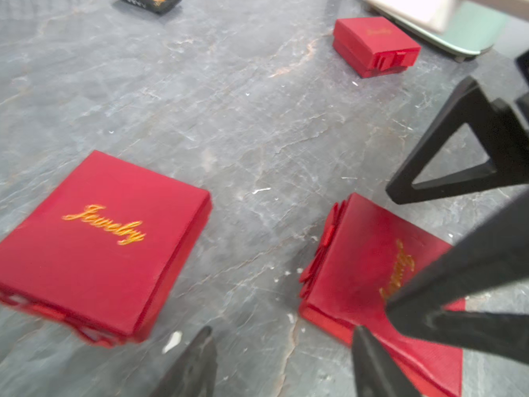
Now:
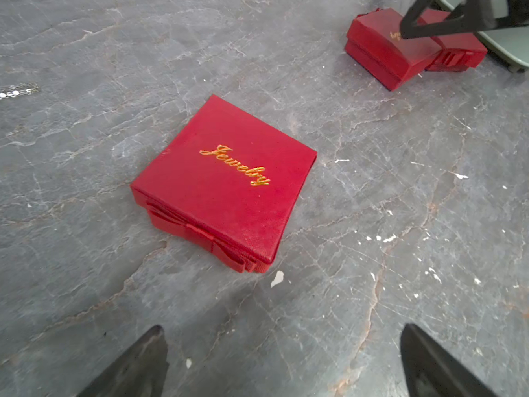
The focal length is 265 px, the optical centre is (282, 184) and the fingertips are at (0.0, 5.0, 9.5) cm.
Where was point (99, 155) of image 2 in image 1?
out of view
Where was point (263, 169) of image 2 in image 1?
[139, 224]
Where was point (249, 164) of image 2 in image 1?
[122, 221]
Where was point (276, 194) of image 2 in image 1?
[150, 250]
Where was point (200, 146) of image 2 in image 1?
[65, 211]
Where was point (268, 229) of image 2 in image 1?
[133, 294]
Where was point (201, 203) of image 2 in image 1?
[54, 278]
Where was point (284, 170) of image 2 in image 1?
[165, 220]
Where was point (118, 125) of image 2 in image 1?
[6, 198]
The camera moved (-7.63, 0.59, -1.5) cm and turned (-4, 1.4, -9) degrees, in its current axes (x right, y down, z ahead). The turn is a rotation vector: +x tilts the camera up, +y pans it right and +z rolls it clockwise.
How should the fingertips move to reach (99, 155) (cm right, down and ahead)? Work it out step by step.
Match in image 1: out of view, so can't triangulate
Estimated depth ≈ 18.1 cm
Right of the camera = (x - centre x) * depth / focal length = (99 - 282) * 18.1 / 265 = -12.5 cm
Down from the camera = (y - centre y) * depth / focal length = (155 - 184) * 18.1 / 265 = -2.0 cm
Offset = (right, down, depth) - fingertips = (-12.5, -2.0, 18.1) - (0.0, 5.0, 9.5) = (-12.5, -7.0, 8.6) cm
Would closing now pinch that exact spot? no
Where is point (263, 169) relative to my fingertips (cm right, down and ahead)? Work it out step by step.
Match in image 1: (139, 224)
Lens distortion: small
Without the rotation = (139, 224) rotated by (4, -1.4, 9) degrees = (128, 182)
Disparity in x = 128 - 263 = -135 px
Pixels from centre = 128 - 282 = -154 px
Depth = (focal length * move right - pixels from centre * move ahead) / disparity = (265 * (-7.63) - (-154) * (-1.5)) / (-135) = (-2021.95 - 231) / (-135) = -2252.95 / (-135) = 16.7 cm
Right of the camera = (x - centre x) * depth / focal length = (263 - 282) * 16.7 / 265 = -1.2 cm
Down from the camera = (y - centre y) * depth / focal length = (169 - 184) * 16.7 / 265 = -0.9 cm
Offset = (right, down, depth) - fingertips = (-1.2, -0.9, 16.7) - (0.0, 5.0, 9.5) = (-1.2, -5.9, 7.2) cm
Would closing now pinch that exact spot? no
